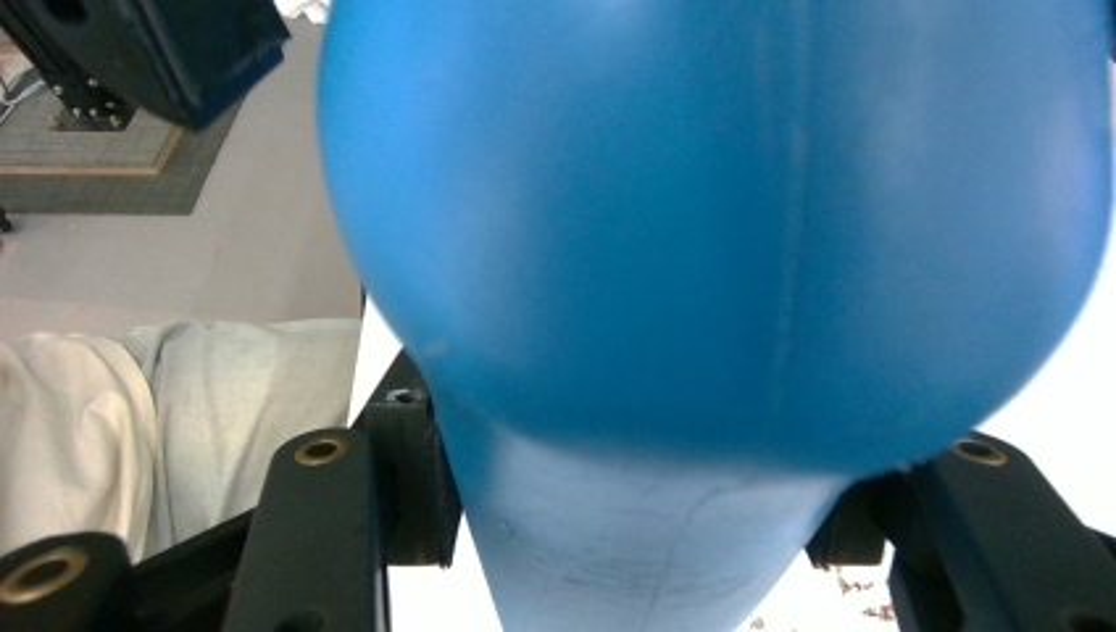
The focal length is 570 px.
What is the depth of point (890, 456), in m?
0.052
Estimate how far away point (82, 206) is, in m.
1.197
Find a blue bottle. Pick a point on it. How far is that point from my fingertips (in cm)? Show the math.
Where the fingertips would meet: at (602, 348), depth ≈ 11.2 cm
Blue bottle: at (711, 225), depth ≈ 4.2 cm
Ahead = object depth - fingertip depth = 4.2 - 11.2 = -7.0 cm
Right of the fingertips ≈ 0.3 cm
Down from the fingertips ≈ -1.3 cm
Straight-line distance = sqrt(ahead^2 + right^2 + down^2) = sqrt((-7.0)^2 + 0.3^2 + (-1.3)^2) = 7.1 cm
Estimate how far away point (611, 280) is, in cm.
4.4
